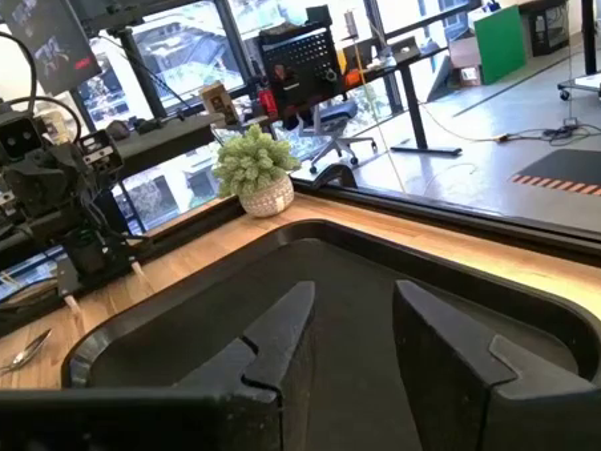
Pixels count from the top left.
closer: pixel column 533, row 44 or pixel column 166, row 131 = pixel column 166, row 131
camera range to pixel column 218, row 200 (m) = 0.86
pixel column 567, row 111 depth from viewpoint (m) = 3.26
pixel column 182, row 17 distance to camera (m) = 3.14
pixel column 367, row 56 z distance from camera (m) = 3.04
pixel column 221, row 64 range from camera (m) = 3.32
